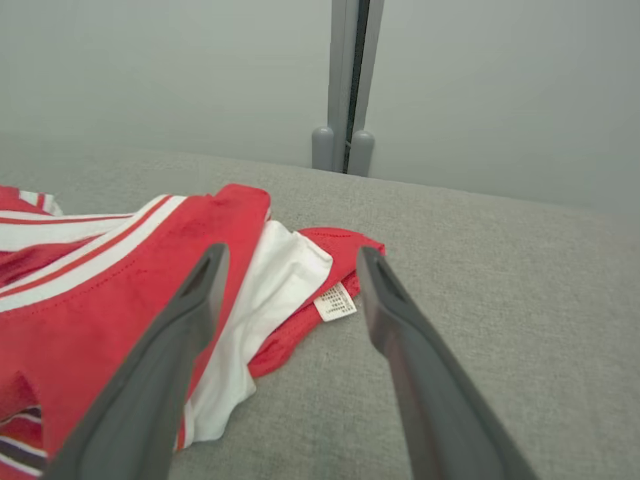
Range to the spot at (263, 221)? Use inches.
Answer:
Approx. 7.3 inches
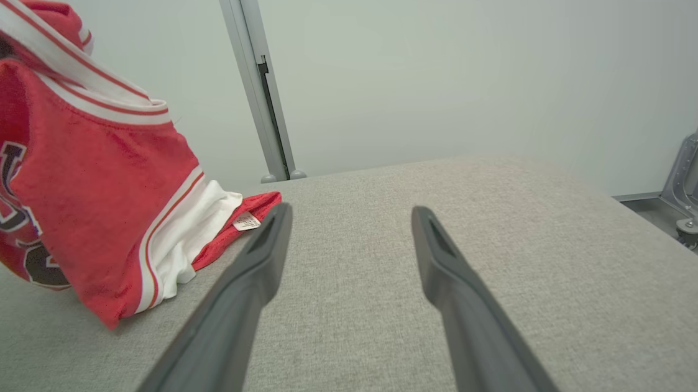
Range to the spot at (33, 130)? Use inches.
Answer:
Approx. 7.1 inches
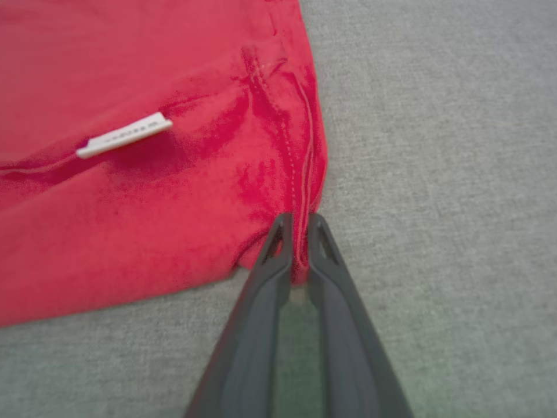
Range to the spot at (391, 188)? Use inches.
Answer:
Approx. 4.2 inches
